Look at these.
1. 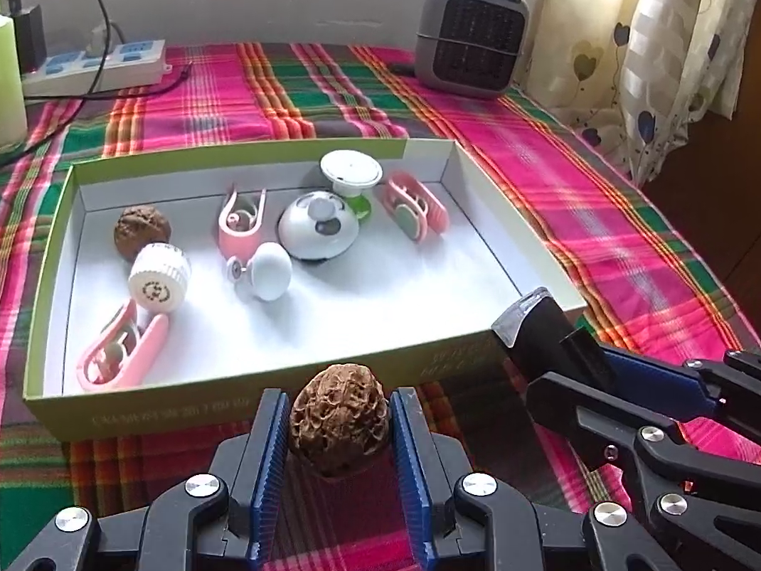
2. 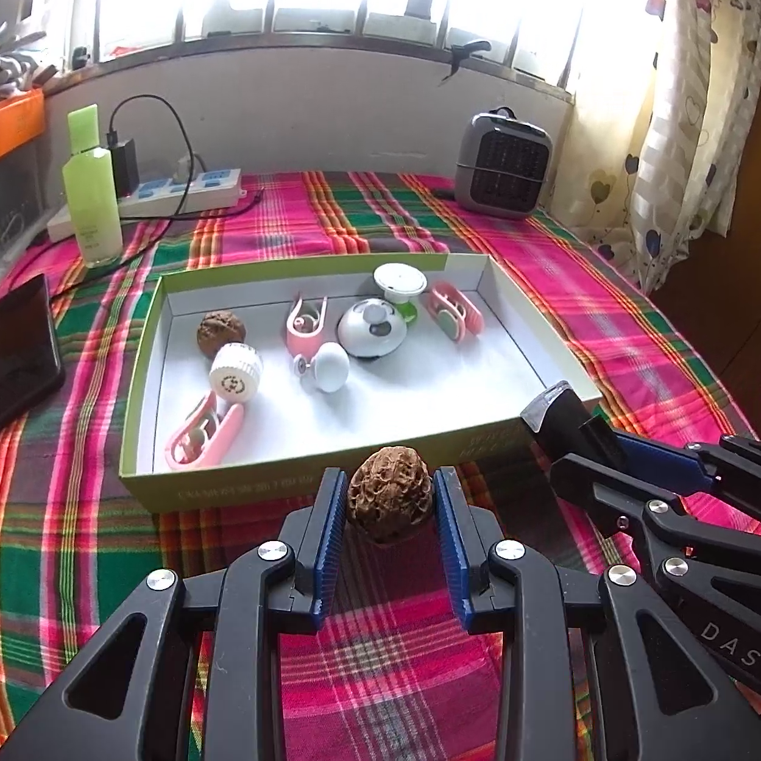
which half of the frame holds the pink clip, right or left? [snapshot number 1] Left.
